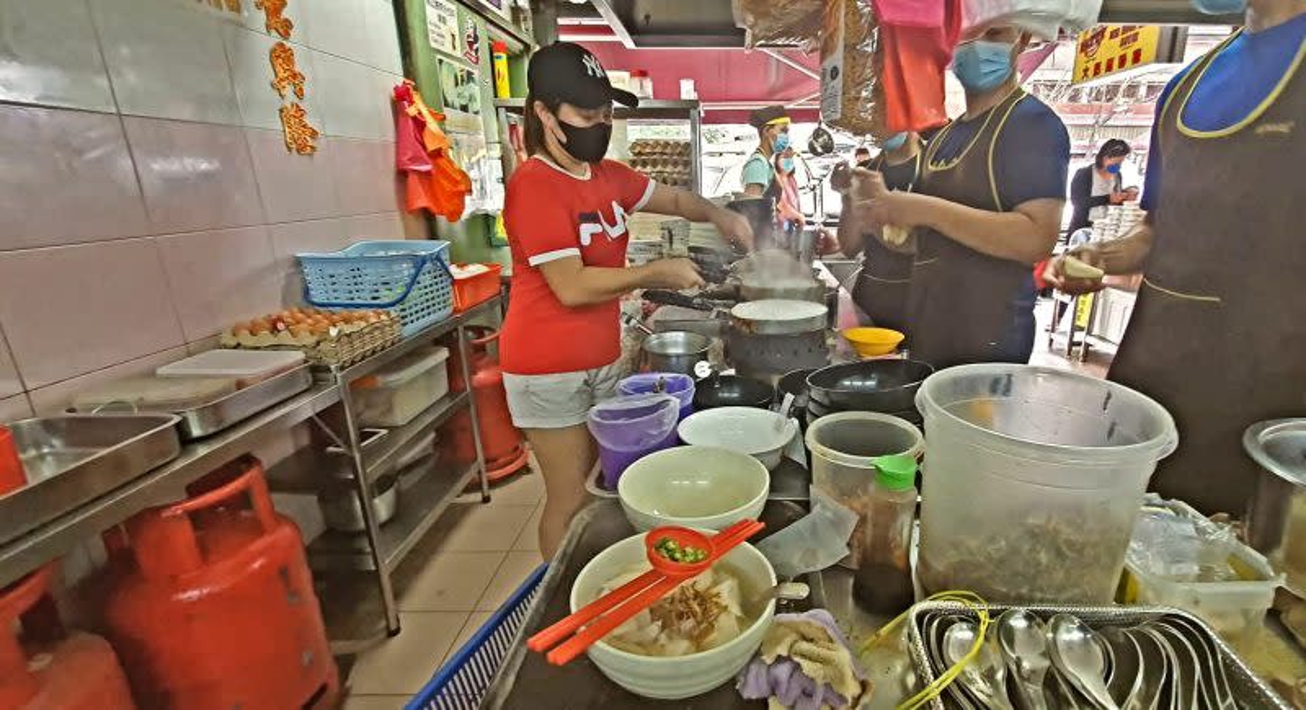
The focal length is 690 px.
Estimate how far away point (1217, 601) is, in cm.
62.4
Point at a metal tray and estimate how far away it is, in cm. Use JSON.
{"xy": [235, 403], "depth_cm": 126.1}
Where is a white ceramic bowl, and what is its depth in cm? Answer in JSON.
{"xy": [678, 666], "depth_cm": 58.4}
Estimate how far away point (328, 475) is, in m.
1.89
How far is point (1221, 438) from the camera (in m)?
1.14
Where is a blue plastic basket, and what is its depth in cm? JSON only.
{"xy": [384, 279], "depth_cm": 182.9}
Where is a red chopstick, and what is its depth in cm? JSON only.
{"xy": [608, 601], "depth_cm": 62.4}
